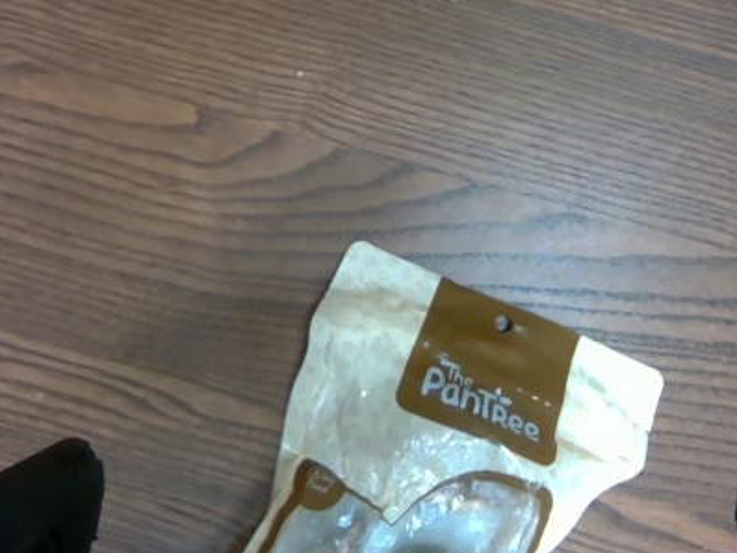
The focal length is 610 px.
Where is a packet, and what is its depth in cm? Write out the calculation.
Pixel: (470, 416)
Edges: (287, 418), (571, 526)
Span in the image = sqrt((571 - 287)^2 + (526 - 418)^2) = 304 px
True span: about 13.7 cm
Distance = focal length * true span / span in the image = 610 * 13.7 / 304 = 27.5 cm
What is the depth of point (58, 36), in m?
0.285
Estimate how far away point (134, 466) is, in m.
0.272
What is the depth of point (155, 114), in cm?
28.4
